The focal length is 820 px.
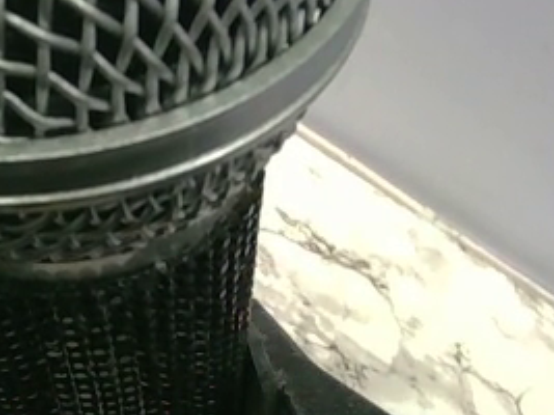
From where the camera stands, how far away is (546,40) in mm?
531

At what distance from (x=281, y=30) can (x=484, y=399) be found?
555 millimetres

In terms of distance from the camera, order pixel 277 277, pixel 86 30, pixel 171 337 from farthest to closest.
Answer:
1. pixel 277 277
2. pixel 171 337
3. pixel 86 30

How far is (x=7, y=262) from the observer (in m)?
0.073

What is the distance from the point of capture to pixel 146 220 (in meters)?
0.070

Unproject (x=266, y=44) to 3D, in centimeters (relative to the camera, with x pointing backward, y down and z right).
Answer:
(-6.6, -1.3, -0.1)

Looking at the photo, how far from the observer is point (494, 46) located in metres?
0.552

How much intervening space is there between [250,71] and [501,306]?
595 mm

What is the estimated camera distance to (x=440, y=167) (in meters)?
0.642

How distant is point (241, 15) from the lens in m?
0.063

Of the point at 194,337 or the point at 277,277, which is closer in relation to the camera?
the point at 194,337

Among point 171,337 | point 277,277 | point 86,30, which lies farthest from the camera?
point 277,277

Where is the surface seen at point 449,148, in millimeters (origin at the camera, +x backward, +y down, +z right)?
(-627, -44, 124)

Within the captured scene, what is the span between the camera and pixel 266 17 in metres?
0.065

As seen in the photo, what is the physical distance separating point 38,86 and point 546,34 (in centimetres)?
51.1

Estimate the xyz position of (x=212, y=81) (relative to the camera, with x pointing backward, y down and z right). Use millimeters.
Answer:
(-64, -10, -5)

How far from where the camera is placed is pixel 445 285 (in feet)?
2.066

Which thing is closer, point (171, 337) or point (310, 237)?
point (171, 337)

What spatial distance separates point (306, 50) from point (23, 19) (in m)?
0.023

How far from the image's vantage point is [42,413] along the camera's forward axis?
0.292 ft

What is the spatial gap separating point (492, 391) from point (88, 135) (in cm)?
56.7
